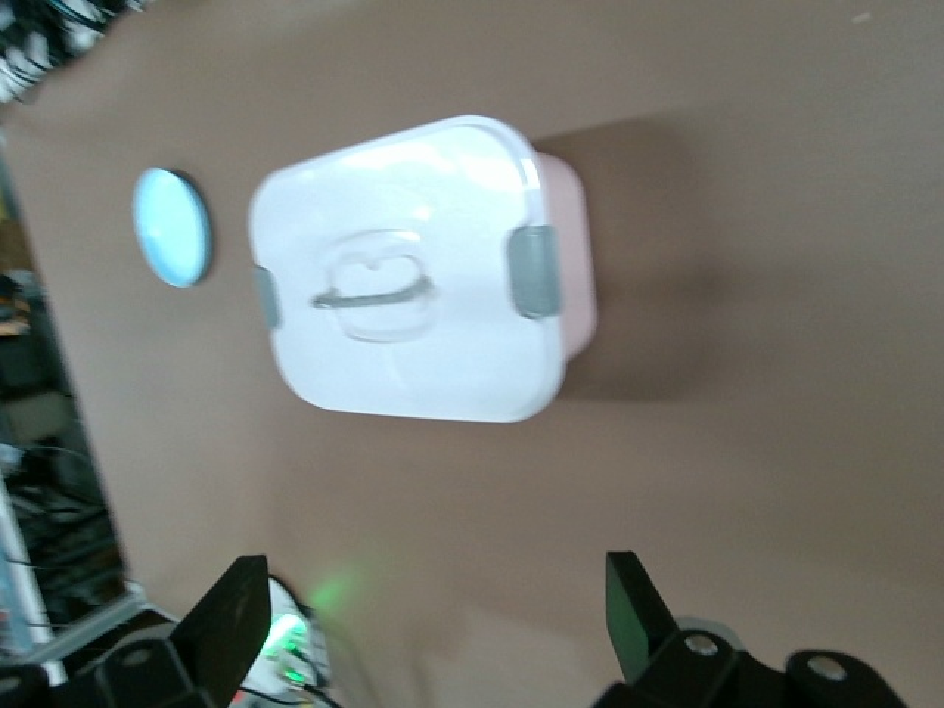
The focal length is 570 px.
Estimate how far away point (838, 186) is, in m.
0.422
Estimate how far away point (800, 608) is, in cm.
51.0
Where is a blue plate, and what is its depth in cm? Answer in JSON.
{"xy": [171, 224], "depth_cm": 92.9}
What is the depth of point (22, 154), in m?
1.201
